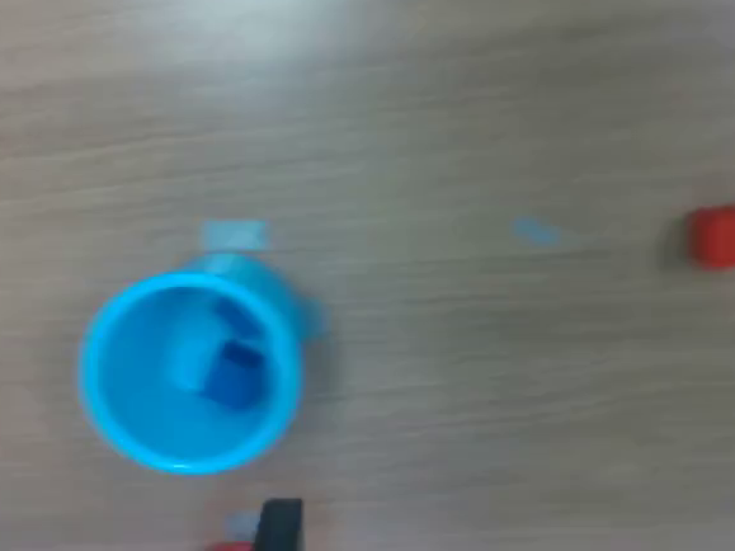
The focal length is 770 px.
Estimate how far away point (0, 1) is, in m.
0.39
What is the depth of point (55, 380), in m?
0.44
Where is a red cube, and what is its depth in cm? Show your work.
Location: (726, 239)
Edge pixels: (726, 206), (726, 267)
Apparent size = 267 - 206 = 61 px
Physical size: about 3.2 cm
Depth = focal length * physical size / apparent size = 770 * 3.2 / 61 = 40.4 cm
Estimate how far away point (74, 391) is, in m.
0.45
